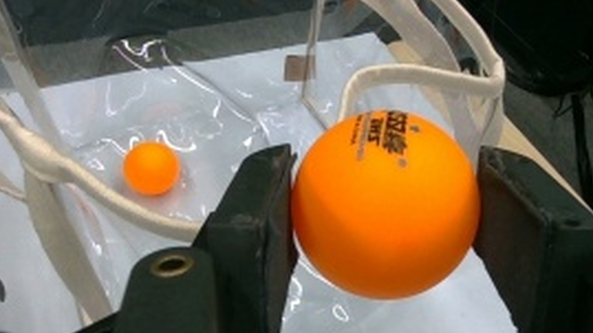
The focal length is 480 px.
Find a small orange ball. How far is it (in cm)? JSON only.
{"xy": [153, 162], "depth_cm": 35.2}
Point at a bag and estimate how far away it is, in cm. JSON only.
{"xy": [201, 20], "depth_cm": 39.4}
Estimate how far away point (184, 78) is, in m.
0.42
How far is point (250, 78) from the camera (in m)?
0.47
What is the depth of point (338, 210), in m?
0.09
